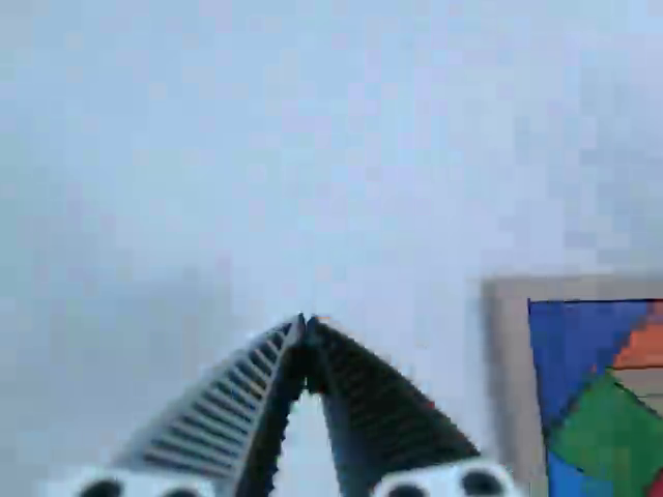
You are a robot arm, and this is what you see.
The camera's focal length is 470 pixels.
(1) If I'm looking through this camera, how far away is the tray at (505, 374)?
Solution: Close to 18.1 centimeters.
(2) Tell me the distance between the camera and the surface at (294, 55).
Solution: The camera is 21.9 centimeters from the surface at (294, 55).
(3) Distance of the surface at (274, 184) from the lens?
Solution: The camera is 20.5 centimeters from the surface at (274, 184).
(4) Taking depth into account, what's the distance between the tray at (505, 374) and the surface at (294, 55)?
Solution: ~16.6 centimeters
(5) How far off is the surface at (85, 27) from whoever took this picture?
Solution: Around 23.3 centimeters.
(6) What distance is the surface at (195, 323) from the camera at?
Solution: 19.2 centimeters.
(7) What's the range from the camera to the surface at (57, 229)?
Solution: Looks like 20.6 centimeters.
